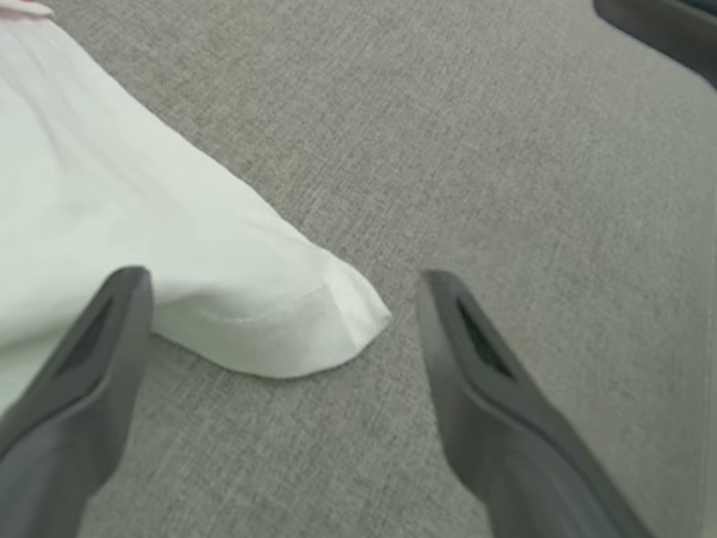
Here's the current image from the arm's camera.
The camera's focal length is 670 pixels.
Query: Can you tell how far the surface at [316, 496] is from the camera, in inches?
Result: 5 inches from the camera.
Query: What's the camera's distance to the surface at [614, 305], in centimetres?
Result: Approximately 21 centimetres.
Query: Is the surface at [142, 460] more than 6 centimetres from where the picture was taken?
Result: yes
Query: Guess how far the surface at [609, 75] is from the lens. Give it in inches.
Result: 11 inches or so.
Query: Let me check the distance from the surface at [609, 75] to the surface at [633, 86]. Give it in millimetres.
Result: Somewhere around 13 millimetres.
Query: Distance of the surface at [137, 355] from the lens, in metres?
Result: 0.09 metres.
